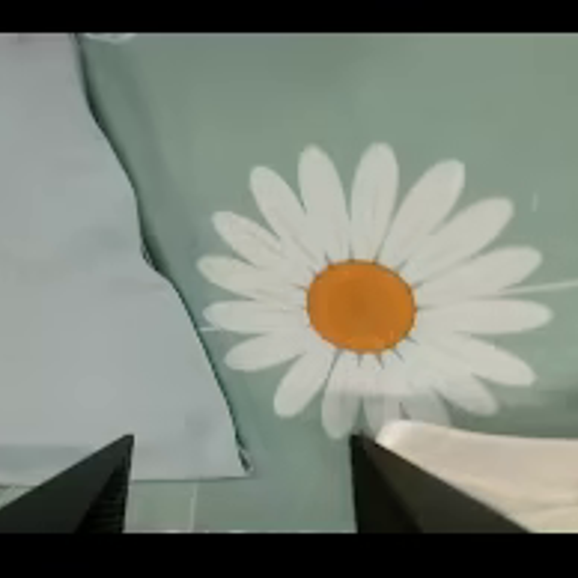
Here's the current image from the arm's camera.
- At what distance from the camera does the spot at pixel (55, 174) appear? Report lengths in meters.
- ~0.26 m
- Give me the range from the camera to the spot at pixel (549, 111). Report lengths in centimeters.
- ~21 cm
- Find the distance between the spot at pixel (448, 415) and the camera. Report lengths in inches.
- ~10 in
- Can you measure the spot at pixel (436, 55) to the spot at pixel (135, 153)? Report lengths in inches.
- ~4 in
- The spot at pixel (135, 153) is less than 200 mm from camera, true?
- no
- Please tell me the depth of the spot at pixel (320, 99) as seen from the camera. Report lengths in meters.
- ~0.22 m
